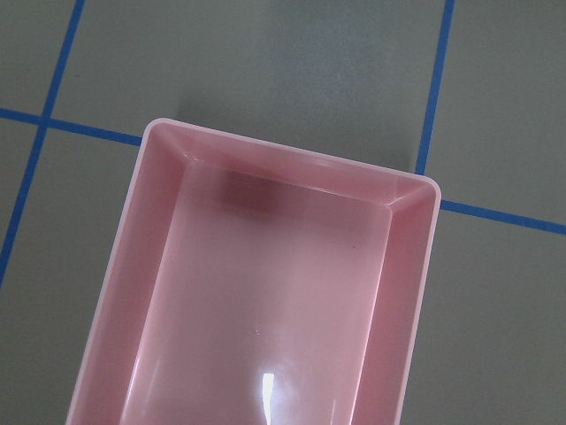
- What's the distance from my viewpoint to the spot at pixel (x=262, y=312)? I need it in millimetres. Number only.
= 414
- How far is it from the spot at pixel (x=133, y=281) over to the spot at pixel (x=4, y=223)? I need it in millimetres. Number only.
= 177
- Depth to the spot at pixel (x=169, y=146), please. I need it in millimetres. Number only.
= 372
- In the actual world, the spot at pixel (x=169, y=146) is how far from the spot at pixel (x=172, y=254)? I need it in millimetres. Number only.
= 114
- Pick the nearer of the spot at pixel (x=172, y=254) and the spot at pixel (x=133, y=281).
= spot at pixel (x=133, y=281)
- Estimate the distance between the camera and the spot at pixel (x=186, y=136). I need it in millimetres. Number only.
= 356
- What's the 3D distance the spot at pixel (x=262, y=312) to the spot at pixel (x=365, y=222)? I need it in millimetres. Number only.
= 140
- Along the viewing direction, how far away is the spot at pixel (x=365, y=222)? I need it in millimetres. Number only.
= 425
